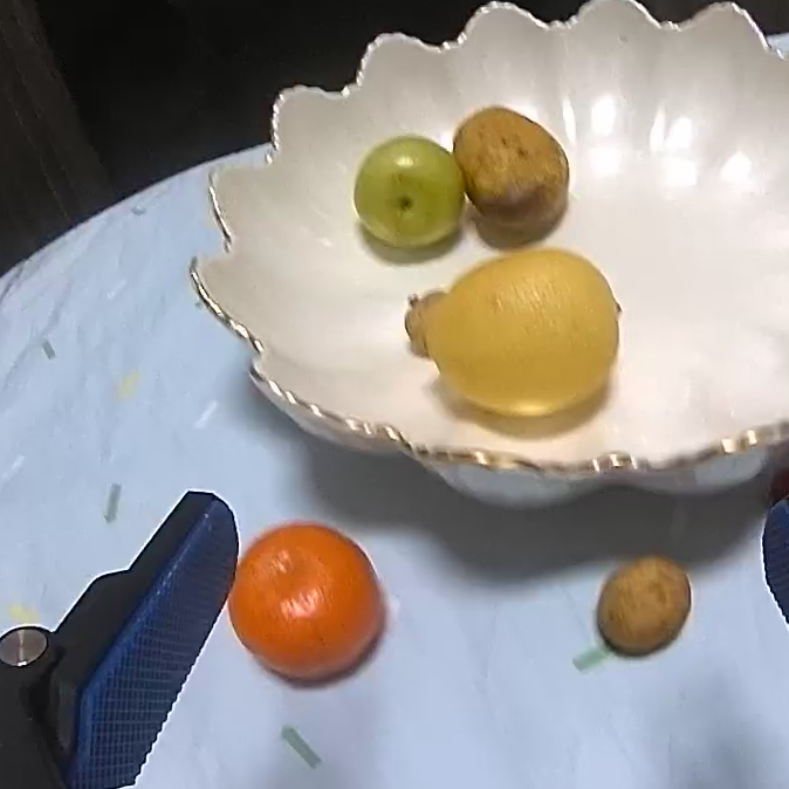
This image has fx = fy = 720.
**Would recording the width of the green fruit at pixel x=409, y=193 in place of the width of the small brown fruit at pixel x=643, y=605 overestimate or underestimate the true width of the small brown fruit at pixel x=643, y=605?**
overestimate

**Assuming x increases rightward, does the small brown fruit at pixel x=643, y=605 have a larger x-coordinate than the image's centre pixel?**
yes

**Counting items across the picture from one side, which side, right or left, should you count from for the small brown fruit at pixel x=643, y=605 to be counted before the green fruit at pixel x=409, y=193?**
right

**I want a half-size crop that excludes the yellow lemon. Which half do I discard, right or left?**
right

**If a portrait-mode effect kept the foreground crisp and blurred the background, which of the green fruit at pixel x=409, y=193 or the small brown fruit at pixel x=643, y=605 would end up sharper?**
the small brown fruit

**Of the green fruit at pixel x=409, y=193 and the small brown fruit at pixel x=643, y=605, is the green fruit at pixel x=409, y=193 the one that isn't nearer the camera?**
yes

